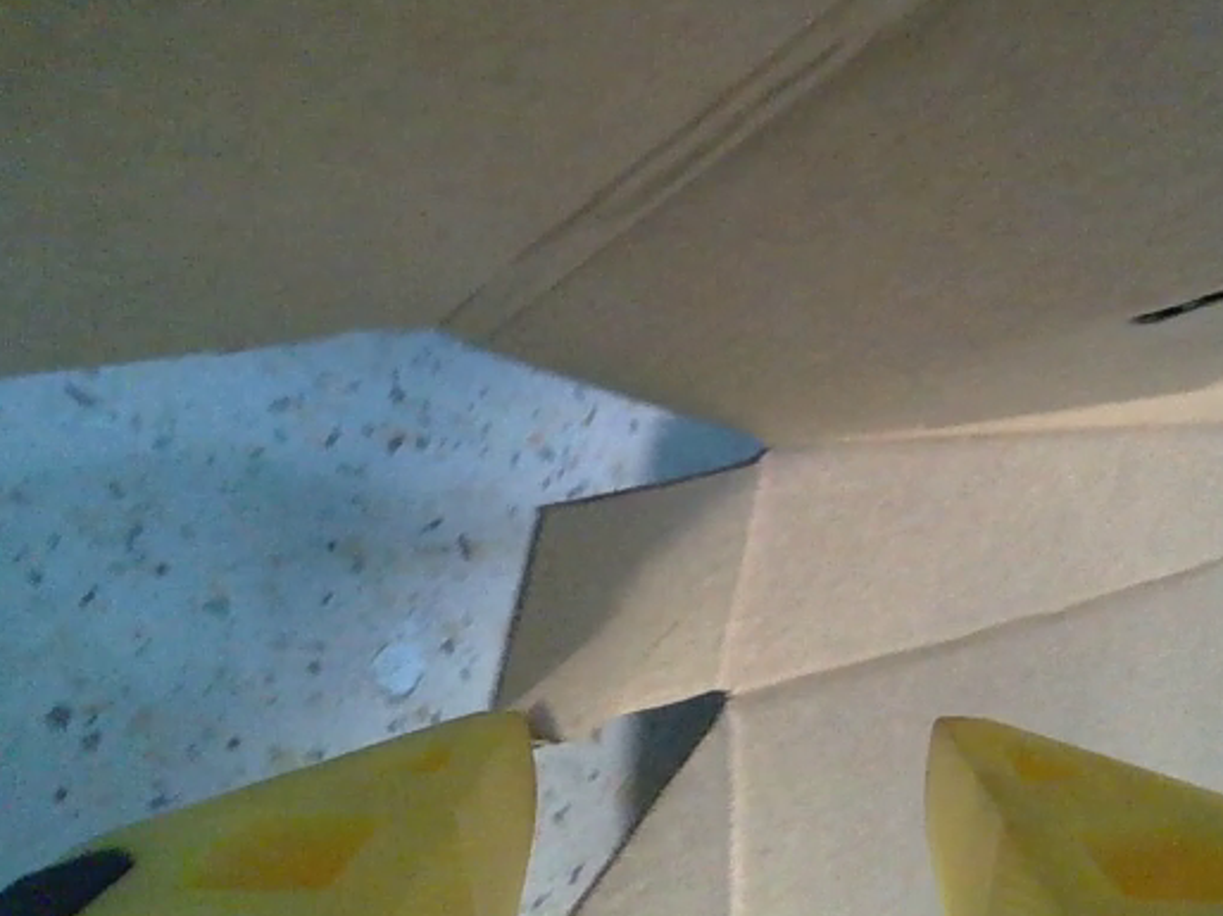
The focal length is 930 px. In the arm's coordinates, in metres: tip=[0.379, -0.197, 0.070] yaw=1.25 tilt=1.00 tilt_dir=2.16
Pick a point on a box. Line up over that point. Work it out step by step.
Box: at (979, 546)
Spot straight below the gripper: (580, 749)
Gap right in the image ~ 0.075 m
Gap up in the image ~ 0.030 m
Image right, in the arm's axes = (cos(yaw), sin(yaw)) = (cos(1.25), sin(1.25)) = (0.315, 0.949)
Image up, in the arm's axes = (-sin(yaw), cos(yaw)) = (-0.949, 0.315)
Move = gap right * image right + gap up * image up = 0.075 * (0.315, 0.949) + 0.030 * (-0.949, 0.315) = (-0.005, 0.081) m
Goal = tip + move = (0.379, -0.197) + (-0.005, 0.081) = (0.374, -0.116) m
Distance to move = sqrt((-0.005)**2 + 0.081**2) = 0.081 m
Lined up already (within 0.02 m)? 0.081 >= 0.02, so no
